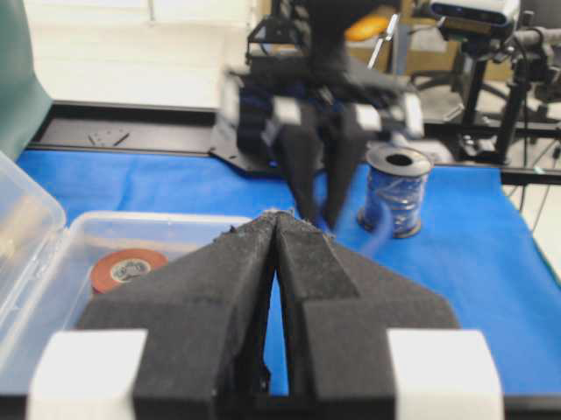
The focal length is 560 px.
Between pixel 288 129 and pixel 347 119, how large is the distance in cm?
4.0

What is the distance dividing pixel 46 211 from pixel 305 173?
23.3 cm

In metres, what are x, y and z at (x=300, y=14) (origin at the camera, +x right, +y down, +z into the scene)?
(0.019, -0.121, 0.350)

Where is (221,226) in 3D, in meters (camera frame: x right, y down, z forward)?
(-0.039, 0.016, 0.447)

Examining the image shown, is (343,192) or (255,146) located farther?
(255,146)

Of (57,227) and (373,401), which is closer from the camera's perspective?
(373,401)

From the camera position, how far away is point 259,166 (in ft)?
2.101

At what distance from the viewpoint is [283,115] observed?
1.066 feet

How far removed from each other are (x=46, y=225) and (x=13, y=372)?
0.452 ft

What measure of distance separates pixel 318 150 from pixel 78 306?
231mm

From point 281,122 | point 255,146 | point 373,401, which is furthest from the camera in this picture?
point 255,146

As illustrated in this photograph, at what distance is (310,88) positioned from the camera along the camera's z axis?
1.165 feet

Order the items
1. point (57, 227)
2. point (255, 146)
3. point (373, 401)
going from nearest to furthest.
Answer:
point (373, 401) → point (57, 227) → point (255, 146)

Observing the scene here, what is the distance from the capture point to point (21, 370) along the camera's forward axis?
34.6cm

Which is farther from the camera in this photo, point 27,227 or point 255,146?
point 255,146

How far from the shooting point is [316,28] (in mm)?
346

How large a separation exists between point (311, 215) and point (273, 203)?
0.269 metres

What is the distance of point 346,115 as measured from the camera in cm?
33.9

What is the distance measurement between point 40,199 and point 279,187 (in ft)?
0.864

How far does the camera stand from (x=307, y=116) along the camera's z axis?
0.332 meters

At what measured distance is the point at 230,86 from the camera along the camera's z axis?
36.1cm

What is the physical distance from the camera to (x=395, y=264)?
511 millimetres

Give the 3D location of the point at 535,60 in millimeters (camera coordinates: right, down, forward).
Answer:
(358, -198, 752)
